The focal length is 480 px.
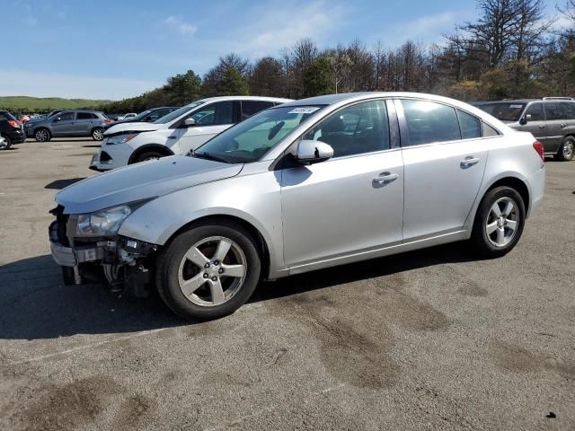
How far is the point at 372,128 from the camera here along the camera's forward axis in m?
4.20

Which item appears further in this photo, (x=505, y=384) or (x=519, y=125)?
(x=519, y=125)

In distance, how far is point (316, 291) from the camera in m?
4.16

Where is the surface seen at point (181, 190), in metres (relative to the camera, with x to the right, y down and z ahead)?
(-0.76, -0.18, 3.42)

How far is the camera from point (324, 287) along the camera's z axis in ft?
13.9

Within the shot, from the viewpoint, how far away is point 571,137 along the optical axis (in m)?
14.3

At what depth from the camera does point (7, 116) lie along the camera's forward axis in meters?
21.0

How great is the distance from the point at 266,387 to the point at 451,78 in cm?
5134

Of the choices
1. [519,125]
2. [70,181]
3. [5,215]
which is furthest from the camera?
[519,125]

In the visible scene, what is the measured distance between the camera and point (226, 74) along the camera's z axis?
5178 cm

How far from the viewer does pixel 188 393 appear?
2676 mm

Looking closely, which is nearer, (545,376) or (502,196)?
(545,376)

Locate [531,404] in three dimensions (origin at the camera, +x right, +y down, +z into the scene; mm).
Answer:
(1296, 1005, 2541)

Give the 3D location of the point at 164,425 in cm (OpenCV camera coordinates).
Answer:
(-62, 105, 240)

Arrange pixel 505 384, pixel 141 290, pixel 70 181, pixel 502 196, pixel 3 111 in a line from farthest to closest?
pixel 3 111
pixel 70 181
pixel 502 196
pixel 141 290
pixel 505 384

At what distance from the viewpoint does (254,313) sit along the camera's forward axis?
3.72 meters

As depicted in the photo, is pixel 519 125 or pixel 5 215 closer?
pixel 5 215

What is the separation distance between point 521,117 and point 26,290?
500 inches

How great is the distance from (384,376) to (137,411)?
4.59 feet

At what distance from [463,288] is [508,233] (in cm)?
115

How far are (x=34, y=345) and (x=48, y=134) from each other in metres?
26.7

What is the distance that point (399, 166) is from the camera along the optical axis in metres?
4.13

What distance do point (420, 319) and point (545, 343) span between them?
834mm
